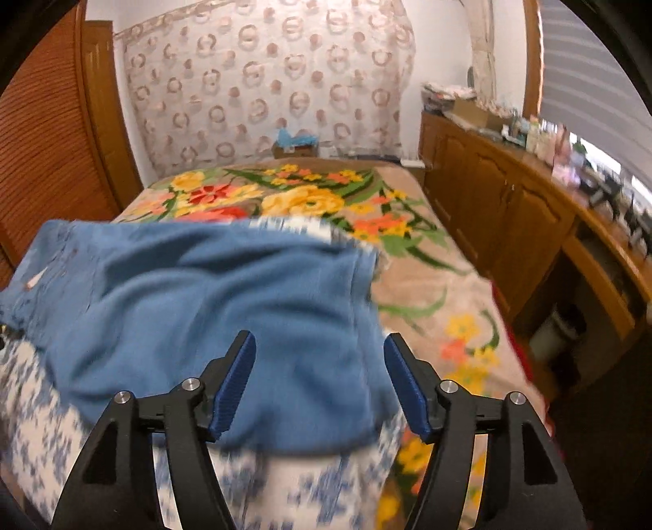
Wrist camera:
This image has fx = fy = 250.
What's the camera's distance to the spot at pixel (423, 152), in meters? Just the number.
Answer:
1.763
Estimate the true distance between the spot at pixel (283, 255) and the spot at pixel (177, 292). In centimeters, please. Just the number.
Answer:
11.5
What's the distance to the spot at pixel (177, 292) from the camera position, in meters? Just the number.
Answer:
0.220
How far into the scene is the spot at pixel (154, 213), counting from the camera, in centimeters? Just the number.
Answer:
91.8
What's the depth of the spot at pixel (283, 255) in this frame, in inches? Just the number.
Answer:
9.1
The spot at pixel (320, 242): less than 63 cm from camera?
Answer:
Yes
